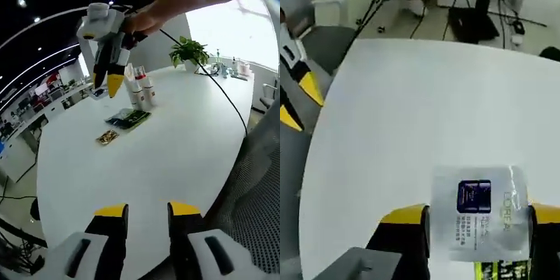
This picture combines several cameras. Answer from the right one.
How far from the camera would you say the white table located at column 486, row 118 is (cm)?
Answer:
29.6
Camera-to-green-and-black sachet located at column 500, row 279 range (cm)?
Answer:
20.2
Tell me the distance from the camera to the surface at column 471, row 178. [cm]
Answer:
12.2
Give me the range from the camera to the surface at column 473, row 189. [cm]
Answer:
11.7
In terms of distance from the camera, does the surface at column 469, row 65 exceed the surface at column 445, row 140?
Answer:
Yes.
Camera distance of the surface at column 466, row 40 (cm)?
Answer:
126.1
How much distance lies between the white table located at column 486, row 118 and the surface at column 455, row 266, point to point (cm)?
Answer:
23.7
